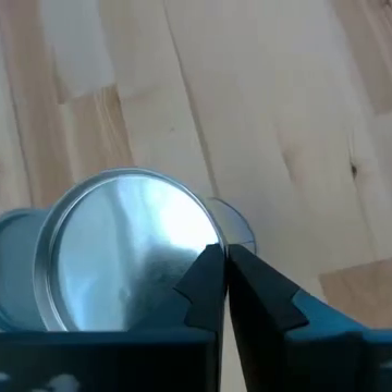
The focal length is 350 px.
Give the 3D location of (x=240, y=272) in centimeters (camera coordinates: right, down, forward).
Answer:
(1.1, 1.9, 8.6)

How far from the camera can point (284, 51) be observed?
7.79 inches

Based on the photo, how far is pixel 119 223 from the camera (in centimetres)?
11.8

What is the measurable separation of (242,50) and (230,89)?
0.078ft

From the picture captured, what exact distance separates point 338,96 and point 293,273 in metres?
0.10

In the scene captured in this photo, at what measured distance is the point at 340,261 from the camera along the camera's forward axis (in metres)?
0.18

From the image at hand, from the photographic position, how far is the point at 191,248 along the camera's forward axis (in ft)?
0.38

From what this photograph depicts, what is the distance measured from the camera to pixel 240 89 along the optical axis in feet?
0.67

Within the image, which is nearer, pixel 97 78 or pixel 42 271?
pixel 42 271

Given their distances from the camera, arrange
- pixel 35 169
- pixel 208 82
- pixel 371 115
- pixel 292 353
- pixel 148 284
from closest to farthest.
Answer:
pixel 292 353
pixel 148 284
pixel 371 115
pixel 208 82
pixel 35 169

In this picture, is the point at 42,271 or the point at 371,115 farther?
the point at 371,115

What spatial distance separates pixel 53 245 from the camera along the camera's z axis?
0.399 ft

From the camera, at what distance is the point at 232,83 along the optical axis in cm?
20.4

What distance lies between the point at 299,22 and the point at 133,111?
109 millimetres

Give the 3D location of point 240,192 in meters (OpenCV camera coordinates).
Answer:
(0.025, -0.002, 0.199)

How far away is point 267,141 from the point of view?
0.20 m

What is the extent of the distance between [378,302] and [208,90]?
14.6 centimetres
